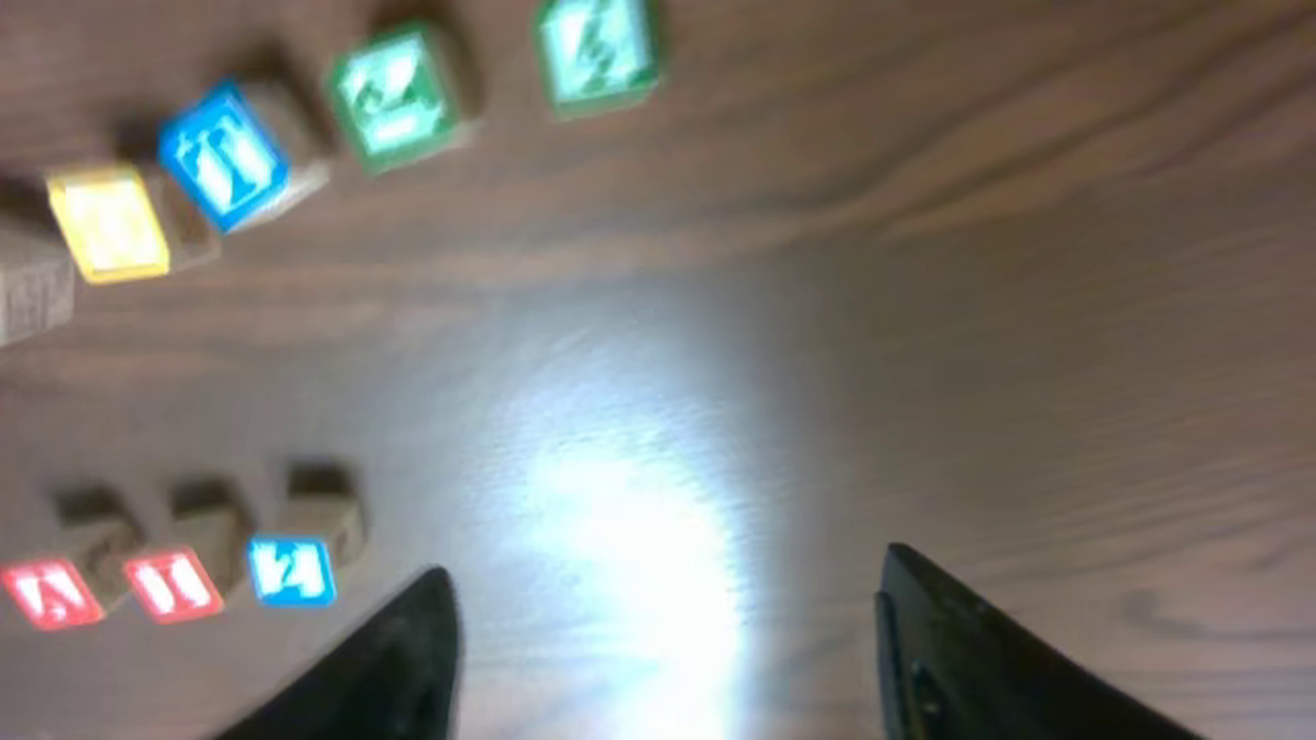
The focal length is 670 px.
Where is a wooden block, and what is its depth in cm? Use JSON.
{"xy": [33, 255], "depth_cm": 22.8}
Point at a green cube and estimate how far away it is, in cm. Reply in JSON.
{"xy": [395, 85], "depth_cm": 19.4}
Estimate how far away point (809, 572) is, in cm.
29.1
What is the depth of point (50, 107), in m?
0.224
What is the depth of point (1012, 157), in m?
0.228
